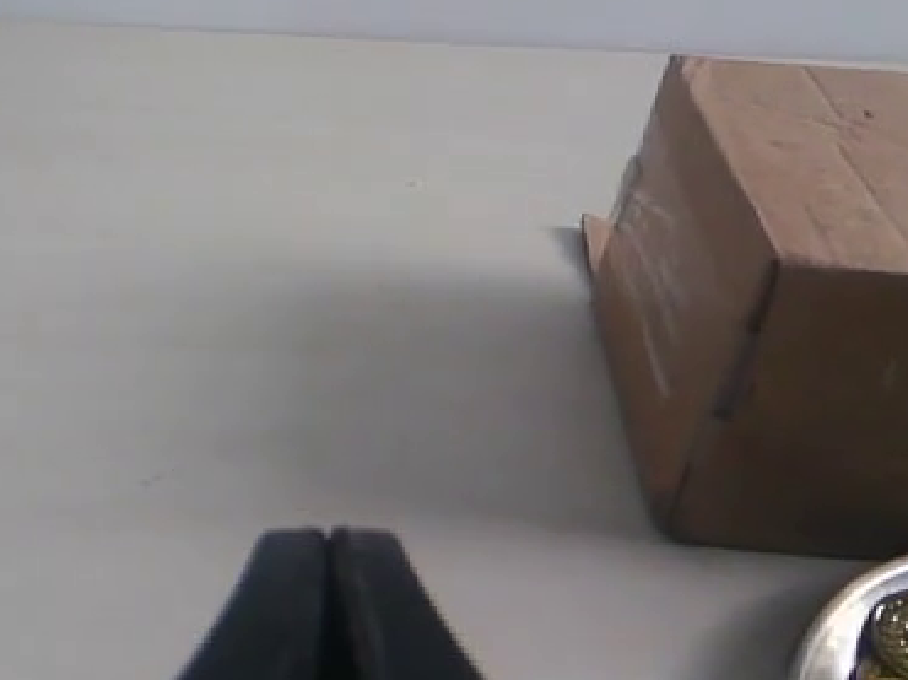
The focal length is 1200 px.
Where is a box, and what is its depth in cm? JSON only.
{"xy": [857, 288], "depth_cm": 31.6}
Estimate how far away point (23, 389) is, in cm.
41.0
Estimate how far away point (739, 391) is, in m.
0.336
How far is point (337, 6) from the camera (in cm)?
67.2
